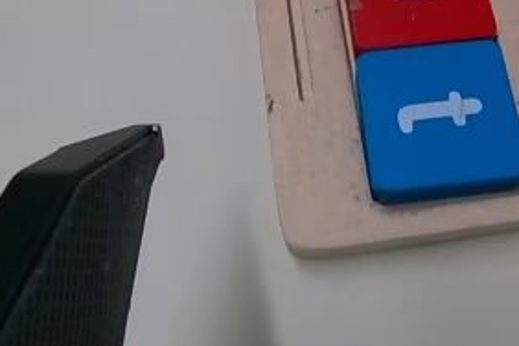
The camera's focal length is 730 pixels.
### Give your best guess for how wide the blue tile seen at (x=440, y=120) is.
3.2cm

### Tell me how far into the scene the blue tile seen at (x=440, y=120) sits, measured from the camera.
15.1cm

